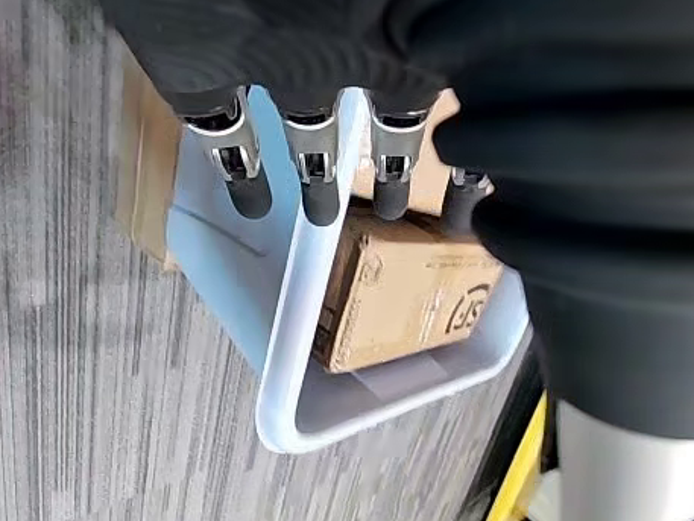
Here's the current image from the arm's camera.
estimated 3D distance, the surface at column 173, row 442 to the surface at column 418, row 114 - 84.2 cm
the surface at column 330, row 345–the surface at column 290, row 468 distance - 78.3 cm
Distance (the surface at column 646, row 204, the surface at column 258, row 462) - 104.7 cm
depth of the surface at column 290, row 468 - 105.8 cm
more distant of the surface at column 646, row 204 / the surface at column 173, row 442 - the surface at column 173, row 442
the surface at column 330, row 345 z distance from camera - 40.2 cm
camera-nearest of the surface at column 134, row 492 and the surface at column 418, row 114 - the surface at column 418, row 114
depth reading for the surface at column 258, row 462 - 97.7 cm
